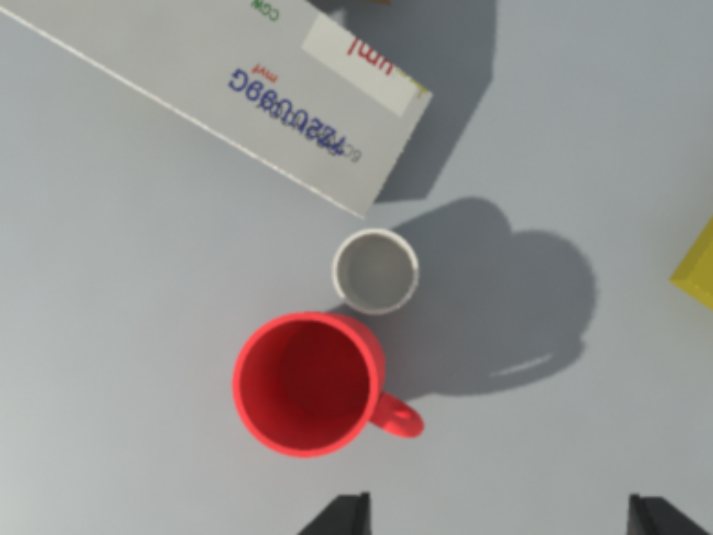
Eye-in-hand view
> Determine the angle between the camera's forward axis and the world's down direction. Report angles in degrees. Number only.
7
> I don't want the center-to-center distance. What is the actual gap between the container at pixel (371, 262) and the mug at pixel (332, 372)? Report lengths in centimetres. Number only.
0.6
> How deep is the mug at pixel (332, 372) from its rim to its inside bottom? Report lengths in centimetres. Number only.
8.8
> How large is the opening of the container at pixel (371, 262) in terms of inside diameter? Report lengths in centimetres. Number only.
4.3
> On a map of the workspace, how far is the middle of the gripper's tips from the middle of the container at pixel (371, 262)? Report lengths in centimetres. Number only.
6.2
